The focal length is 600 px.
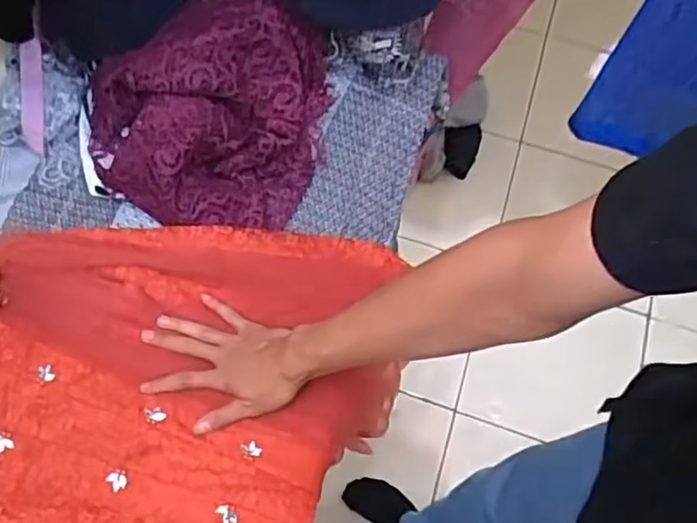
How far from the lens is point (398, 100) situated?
0.846 meters

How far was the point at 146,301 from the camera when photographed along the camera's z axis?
2.103ft

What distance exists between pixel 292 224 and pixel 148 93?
0.731 feet

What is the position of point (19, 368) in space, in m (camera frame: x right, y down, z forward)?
(-0.359, 0.115, 0.596)

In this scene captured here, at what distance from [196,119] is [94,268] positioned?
0.664 feet

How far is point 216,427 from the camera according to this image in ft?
1.995

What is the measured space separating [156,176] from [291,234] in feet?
0.550

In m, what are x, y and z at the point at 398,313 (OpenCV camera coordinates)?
(0.035, 0.041, 0.477)

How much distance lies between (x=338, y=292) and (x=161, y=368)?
0.721 feet

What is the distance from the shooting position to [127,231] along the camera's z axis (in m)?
0.676

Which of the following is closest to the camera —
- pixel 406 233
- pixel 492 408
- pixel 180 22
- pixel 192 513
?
pixel 192 513

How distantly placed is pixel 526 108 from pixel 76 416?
1.461m

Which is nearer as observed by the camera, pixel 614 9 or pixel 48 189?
pixel 48 189

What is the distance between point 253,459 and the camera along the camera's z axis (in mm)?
603

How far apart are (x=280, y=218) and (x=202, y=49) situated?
0.206 m

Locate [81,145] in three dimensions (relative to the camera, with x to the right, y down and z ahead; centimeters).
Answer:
(-33.1, -14.4, 71.6)

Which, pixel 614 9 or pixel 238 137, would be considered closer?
pixel 238 137

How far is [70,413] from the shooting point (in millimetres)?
581

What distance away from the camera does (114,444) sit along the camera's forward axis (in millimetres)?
579

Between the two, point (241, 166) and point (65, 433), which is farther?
point (241, 166)

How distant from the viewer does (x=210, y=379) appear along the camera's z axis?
0.621 metres

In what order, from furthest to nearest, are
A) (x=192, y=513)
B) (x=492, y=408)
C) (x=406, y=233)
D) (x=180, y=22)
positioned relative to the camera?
(x=406, y=233)
(x=492, y=408)
(x=180, y=22)
(x=192, y=513)

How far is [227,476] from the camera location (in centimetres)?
59.0
